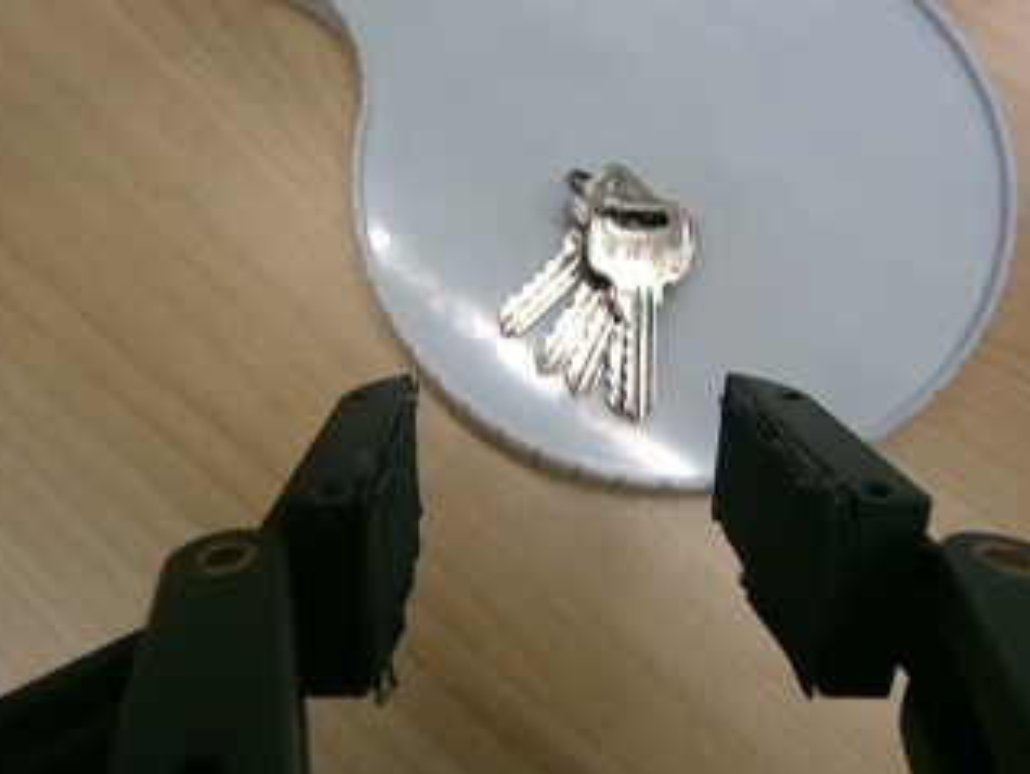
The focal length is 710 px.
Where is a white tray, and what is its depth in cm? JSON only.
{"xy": [830, 144], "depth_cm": 18.3}
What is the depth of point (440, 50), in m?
0.192
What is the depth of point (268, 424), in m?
0.184
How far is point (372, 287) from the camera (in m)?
0.192
